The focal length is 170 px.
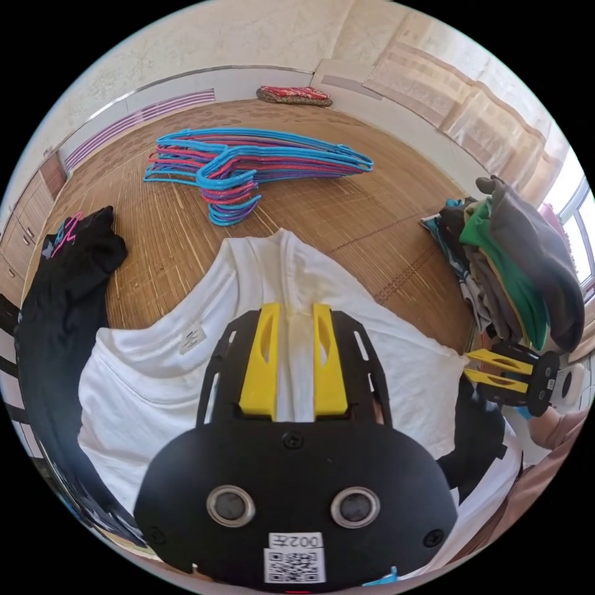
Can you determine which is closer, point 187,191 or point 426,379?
point 426,379

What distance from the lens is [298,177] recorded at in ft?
1.041

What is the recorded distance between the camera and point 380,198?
36.3 centimetres

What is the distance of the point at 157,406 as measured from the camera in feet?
0.408

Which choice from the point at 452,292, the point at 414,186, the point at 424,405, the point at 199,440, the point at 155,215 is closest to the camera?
the point at 199,440

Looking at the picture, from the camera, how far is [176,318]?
0.555 ft

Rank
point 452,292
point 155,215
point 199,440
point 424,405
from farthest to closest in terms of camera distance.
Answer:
point 452,292
point 155,215
point 424,405
point 199,440

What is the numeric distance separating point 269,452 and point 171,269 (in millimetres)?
241

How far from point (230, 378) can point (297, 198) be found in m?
0.320

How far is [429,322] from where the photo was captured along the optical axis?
0.239 m

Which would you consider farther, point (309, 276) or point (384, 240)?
point (384, 240)

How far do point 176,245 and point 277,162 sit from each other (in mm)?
213

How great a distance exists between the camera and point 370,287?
239mm

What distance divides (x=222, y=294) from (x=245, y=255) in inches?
2.21

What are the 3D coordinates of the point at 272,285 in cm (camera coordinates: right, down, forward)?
(-3.4, -2.1, 20.6)

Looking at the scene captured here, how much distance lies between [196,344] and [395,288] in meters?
0.281

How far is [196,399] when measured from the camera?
14.2 cm

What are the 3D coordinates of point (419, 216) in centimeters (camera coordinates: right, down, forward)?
(32.3, -23.6, 37.8)

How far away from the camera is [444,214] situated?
0.274 m

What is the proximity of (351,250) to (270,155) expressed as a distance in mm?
203

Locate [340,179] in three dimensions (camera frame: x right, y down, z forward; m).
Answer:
(0.098, -0.305, 0.361)

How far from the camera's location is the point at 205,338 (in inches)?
6.64
